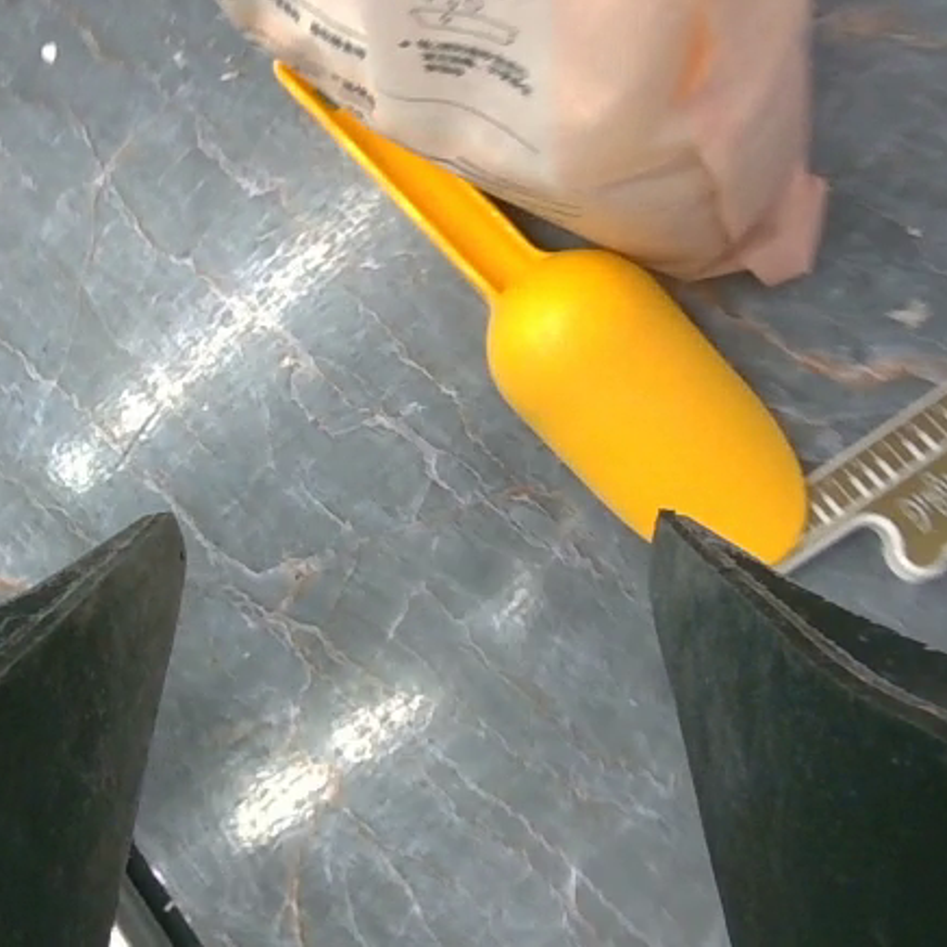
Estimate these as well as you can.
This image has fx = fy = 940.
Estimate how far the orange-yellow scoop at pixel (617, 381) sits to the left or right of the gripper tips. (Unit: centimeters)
From here, 5.8 cm to the right.
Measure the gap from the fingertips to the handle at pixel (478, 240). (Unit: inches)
I'd put it at 7.2 in.
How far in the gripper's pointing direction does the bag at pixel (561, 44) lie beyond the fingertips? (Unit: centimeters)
The bag at pixel (561, 44) is 9.4 cm ahead.
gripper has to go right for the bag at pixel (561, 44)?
Yes
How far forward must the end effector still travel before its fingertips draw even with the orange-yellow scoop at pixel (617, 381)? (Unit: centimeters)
Roughly 10.0 cm ahead of the tips.
